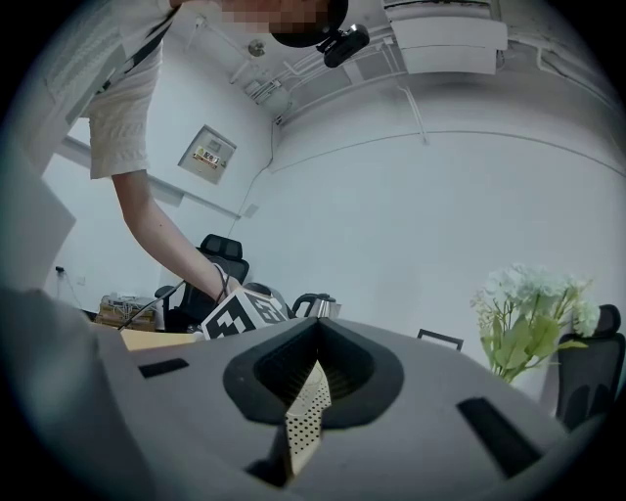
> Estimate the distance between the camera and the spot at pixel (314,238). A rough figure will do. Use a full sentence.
From the lens, the spot at pixel (314,238) is about 1.05m away.
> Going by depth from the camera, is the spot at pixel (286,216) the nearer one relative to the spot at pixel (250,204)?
Yes.
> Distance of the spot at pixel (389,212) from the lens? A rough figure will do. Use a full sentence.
Along the camera's viewing axis, the spot at pixel (389,212) is 0.79m out.
